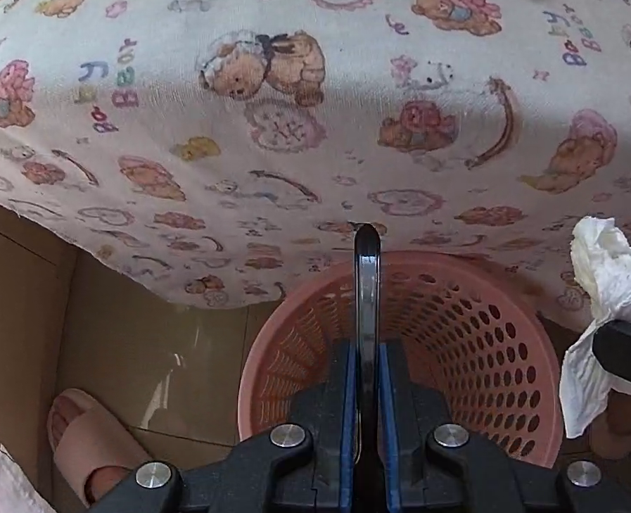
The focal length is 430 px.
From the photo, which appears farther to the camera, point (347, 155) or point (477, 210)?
point (477, 210)

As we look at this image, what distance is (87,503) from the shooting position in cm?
38.5

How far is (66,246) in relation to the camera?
500 mm

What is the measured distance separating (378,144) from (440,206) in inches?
2.48

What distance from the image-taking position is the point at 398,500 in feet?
0.22

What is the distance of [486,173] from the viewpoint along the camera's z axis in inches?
5.68

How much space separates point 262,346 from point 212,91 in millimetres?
214

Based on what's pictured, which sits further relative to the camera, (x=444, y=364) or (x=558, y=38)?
(x=444, y=364)

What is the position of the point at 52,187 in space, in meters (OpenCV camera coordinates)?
(-0.134, -0.033, 0.188)

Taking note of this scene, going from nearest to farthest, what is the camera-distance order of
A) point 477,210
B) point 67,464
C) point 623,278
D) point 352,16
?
point 623,278 → point 352,16 → point 477,210 → point 67,464

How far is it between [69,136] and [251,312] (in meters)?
0.40

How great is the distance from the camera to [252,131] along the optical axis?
0.13 metres

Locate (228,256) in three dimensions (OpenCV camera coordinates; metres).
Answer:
(-0.065, 0.000, 0.322)

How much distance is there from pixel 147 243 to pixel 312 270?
0.465 feet

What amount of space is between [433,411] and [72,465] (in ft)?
1.59

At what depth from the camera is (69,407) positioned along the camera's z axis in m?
0.45

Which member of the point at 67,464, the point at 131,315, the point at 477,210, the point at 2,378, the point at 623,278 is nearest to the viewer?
the point at 623,278

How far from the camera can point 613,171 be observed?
12.8cm

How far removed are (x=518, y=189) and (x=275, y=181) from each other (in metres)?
0.10

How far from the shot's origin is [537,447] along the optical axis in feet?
0.94

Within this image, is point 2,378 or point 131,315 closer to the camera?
point 2,378

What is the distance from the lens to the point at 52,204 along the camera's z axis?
213 millimetres

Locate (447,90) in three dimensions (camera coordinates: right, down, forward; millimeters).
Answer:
(38, -49, 116)
